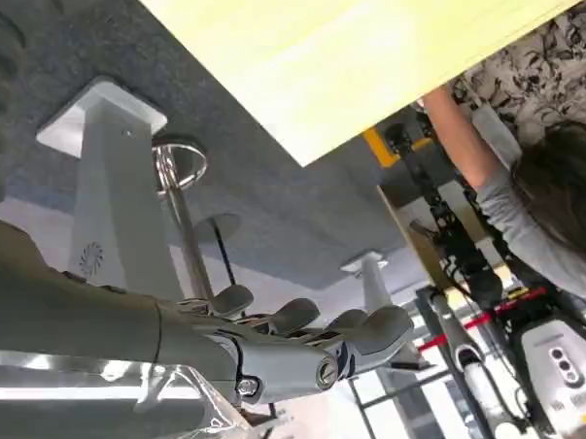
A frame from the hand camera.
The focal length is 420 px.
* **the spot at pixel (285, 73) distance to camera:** 45cm
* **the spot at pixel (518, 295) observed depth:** 164cm
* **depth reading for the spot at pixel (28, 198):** 148cm
